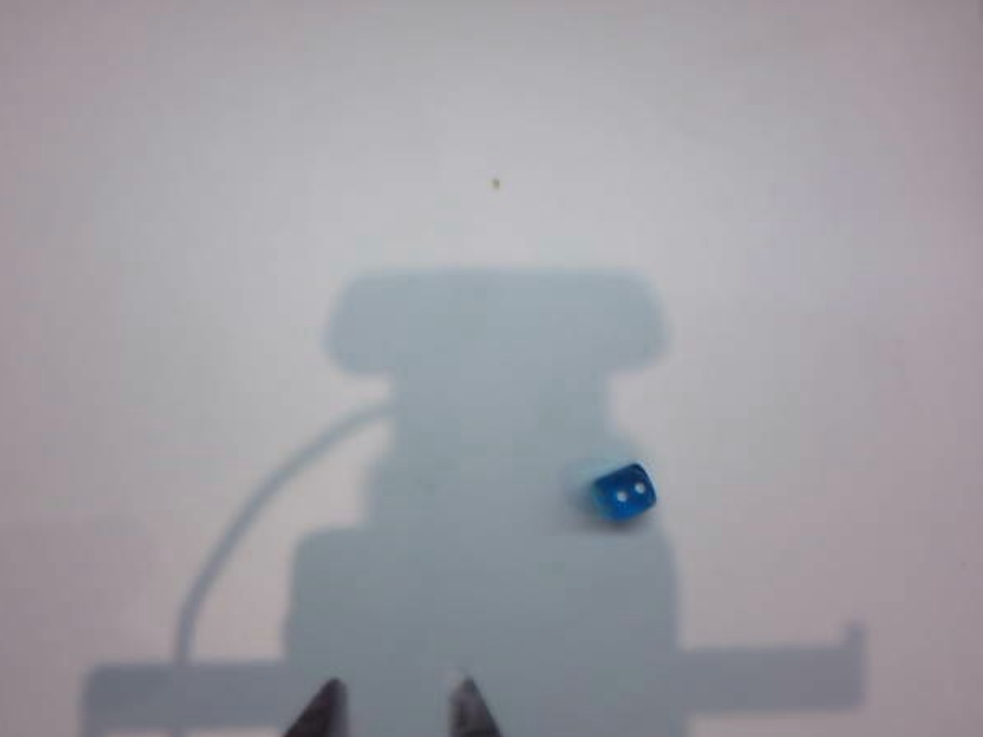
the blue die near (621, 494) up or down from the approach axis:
down
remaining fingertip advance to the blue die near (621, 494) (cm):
8
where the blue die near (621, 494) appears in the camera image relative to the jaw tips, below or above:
above
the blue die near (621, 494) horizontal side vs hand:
right
